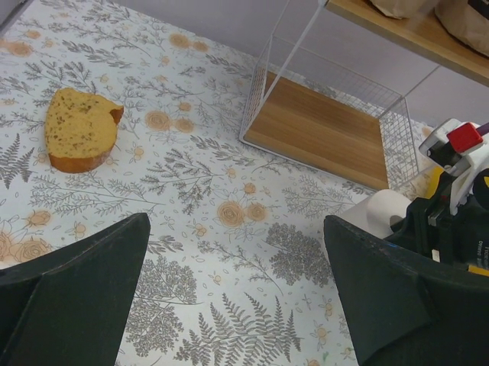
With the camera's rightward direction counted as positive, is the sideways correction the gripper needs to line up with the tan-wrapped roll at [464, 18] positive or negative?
positive
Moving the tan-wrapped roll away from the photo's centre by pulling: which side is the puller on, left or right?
right
